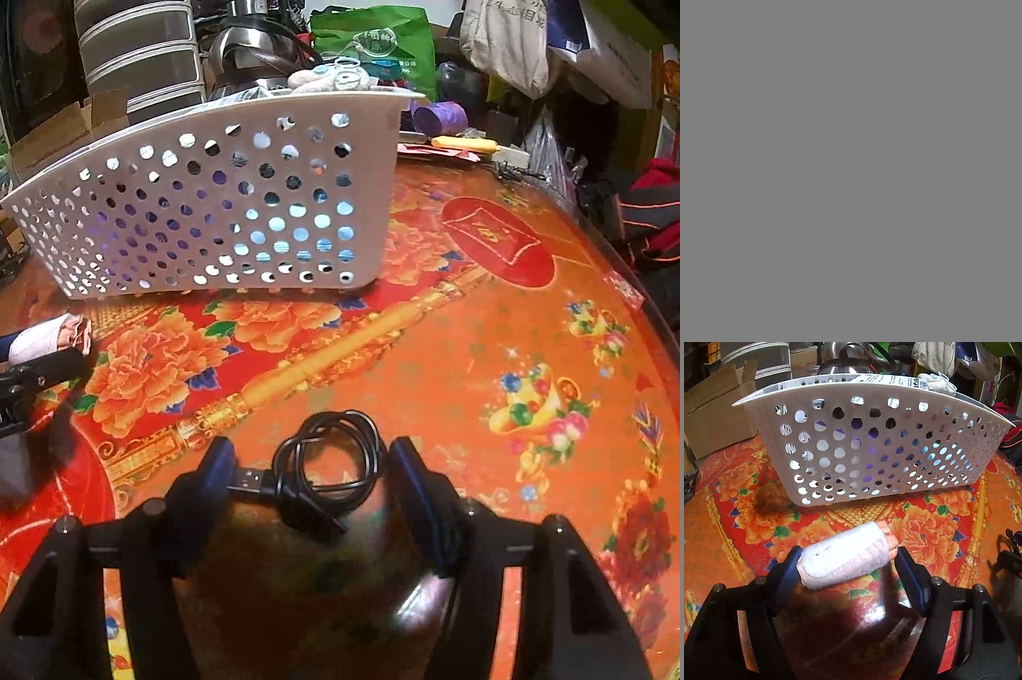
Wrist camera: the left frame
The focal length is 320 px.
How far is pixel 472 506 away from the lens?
72mm

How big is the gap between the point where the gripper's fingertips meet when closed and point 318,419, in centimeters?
1.2

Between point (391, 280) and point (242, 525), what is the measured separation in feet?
0.56

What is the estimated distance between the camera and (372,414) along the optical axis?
0.15 m

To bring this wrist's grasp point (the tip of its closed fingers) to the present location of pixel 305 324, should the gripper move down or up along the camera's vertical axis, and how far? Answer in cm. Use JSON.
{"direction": "up", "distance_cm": 5.3}

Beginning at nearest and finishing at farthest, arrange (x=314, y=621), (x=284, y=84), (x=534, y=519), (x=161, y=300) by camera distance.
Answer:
(x=314, y=621) → (x=534, y=519) → (x=161, y=300) → (x=284, y=84)

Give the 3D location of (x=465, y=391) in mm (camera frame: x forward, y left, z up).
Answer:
(155, -65, -25)

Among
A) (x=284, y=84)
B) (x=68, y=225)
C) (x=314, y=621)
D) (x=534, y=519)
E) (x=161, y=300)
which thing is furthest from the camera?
(x=284, y=84)

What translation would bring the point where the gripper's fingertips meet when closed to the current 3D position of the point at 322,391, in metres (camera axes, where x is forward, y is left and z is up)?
(0.030, -0.002, 0.019)

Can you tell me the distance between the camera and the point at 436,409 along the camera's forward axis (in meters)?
0.15

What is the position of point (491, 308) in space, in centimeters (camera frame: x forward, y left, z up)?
(19.7, -10.2, 2.2)

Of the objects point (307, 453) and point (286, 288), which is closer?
point (307, 453)

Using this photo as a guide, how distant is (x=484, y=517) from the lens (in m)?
0.07

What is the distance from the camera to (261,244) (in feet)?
0.54

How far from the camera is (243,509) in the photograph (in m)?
0.12

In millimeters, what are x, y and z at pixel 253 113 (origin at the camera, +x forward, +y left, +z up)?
(106, 33, 95)

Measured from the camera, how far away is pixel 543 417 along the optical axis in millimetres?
141

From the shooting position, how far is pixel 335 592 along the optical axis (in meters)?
0.09

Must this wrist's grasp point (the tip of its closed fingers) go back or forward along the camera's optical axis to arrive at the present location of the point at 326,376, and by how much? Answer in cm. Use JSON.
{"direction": "forward", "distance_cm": 3.6}

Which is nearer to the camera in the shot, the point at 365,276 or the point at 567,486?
the point at 567,486

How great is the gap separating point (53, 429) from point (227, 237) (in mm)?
161

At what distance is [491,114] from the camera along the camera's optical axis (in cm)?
43.8

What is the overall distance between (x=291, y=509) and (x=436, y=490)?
0.06m

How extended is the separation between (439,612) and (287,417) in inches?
4.37

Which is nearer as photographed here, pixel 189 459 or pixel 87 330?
pixel 189 459

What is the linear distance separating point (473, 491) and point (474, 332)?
0.10 meters

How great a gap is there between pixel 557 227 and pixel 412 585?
38.5 centimetres
